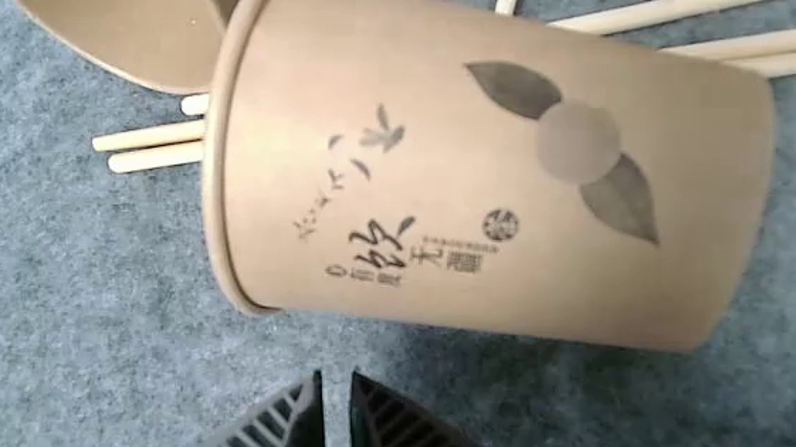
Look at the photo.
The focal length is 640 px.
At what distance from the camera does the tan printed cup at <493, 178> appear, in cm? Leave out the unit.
9.1
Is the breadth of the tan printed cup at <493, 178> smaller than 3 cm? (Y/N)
N
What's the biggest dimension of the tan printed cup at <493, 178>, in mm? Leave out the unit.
81
